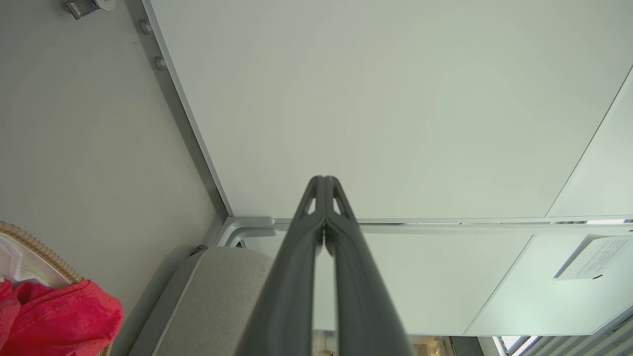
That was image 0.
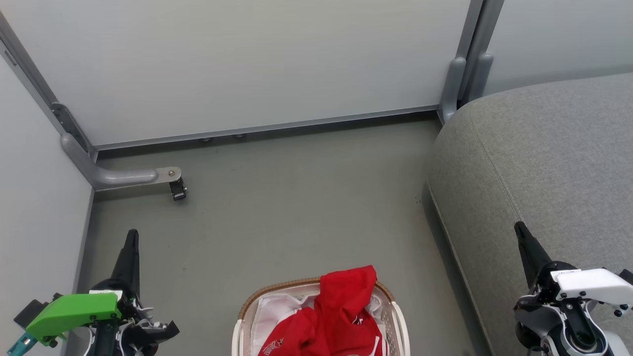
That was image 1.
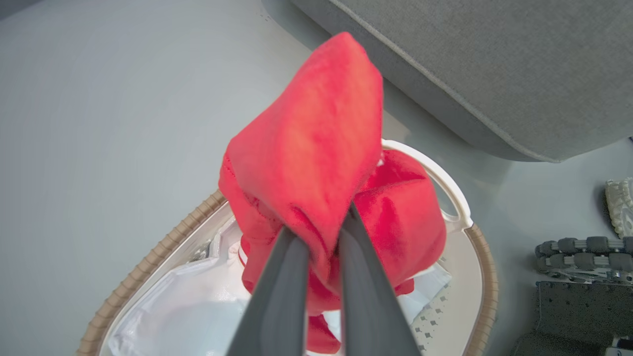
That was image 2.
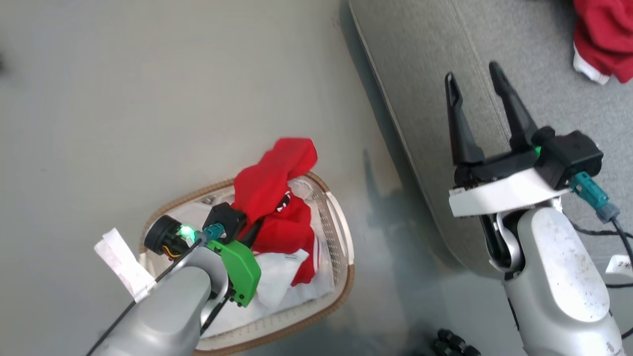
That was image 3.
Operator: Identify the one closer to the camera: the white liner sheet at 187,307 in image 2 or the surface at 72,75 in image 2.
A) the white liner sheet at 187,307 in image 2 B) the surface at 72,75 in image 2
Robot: A) the white liner sheet at 187,307 in image 2
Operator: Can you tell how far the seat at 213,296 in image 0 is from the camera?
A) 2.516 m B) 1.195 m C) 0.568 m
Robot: C) 0.568 m
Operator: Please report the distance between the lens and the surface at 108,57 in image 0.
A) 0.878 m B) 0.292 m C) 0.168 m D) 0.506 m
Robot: D) 0.506 m
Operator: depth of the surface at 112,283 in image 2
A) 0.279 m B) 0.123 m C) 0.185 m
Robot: A) 0.279 m
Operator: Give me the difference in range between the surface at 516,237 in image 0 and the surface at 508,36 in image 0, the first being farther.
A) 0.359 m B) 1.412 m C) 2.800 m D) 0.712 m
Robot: A) 0.359 m
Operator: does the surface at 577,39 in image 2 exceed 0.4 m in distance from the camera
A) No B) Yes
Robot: A) No
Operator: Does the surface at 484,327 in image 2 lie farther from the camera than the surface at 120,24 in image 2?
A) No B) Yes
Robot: A) No
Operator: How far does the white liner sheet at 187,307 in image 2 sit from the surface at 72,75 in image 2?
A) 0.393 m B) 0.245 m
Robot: A) 0.393 m
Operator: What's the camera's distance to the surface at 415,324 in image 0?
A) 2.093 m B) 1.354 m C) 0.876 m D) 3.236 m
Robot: B) 1.354 m
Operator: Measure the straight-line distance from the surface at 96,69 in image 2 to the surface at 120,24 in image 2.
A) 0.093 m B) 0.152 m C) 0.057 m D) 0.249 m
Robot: A) 0.093 m
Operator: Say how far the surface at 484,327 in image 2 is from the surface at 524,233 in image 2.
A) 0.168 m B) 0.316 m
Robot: B) 0.316 m
